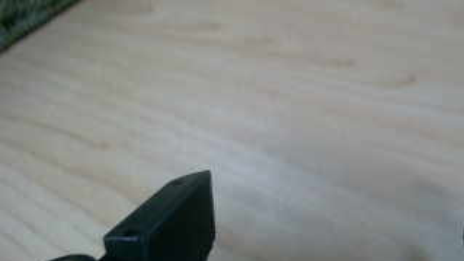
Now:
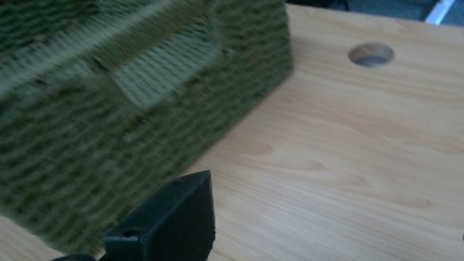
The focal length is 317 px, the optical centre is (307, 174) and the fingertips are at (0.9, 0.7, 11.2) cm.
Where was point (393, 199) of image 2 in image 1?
[306, 57]
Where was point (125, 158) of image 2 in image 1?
out of view
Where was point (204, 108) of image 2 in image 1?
out of view
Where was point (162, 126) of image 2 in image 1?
out of view
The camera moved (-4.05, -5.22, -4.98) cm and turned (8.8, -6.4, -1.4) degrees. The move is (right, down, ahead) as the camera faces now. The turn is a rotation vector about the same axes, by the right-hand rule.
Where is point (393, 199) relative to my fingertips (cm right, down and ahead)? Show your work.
Same point in image 1: (306, 57)
Lens distortion: small
Without the rotation = (306, 57) rotated by (-8.8, 6.4, 1.4) degrees = (343, 110)
Disparity in y = 110 - 199 = -89 px
Pixels from centre = 110 - 174 = -64 px
Depth = (focal length * move down - pixels from centre * move ahead) / disparity = (317 * (-5.22) - (-64) * (-4.98)) / (-89) = (-1654.74 - 318.72) / (-89) = -1973.46 / (-89) = 22.2 cm
Right of the camera = (x - centre x) * depth / focal length = (393 - 307) * 22.2 / 317 = 6.0 cm
Down from the camera = (y - centre y) * depth / focal length = (199 - 174) * 22.2 / 317 = 1.8 cm
Offset = (right, down, depth) - fingertips = (6.0, 1.8, 22.2) - (0.9, 0.7, 11.2) = (5.1, 1.1, 11.0) cm
If I closed now, would that point be between the fingertips? no
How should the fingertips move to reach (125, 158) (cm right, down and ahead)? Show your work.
Same point in image 1: out of view, so can't triangulate
Depth by eye ≈ 21.5 cm
Right of the camera = (x - centre x) * depth / focal length = (125 - 307) * 21.5 / 317 = -12.3 cm
Down from the camera = (y - centre y) * depth / focal length = (158 - 174) * 21.5 / 317 = -1.1 cm
Offset = (right, down, depth) - fingertips = (-12.3, -1.1, 21.5) - (0.9, 0.7, 11.2) = (-13.2, -1.8, 10.3) cm
If I closed now, would that point be between the fingertips? no
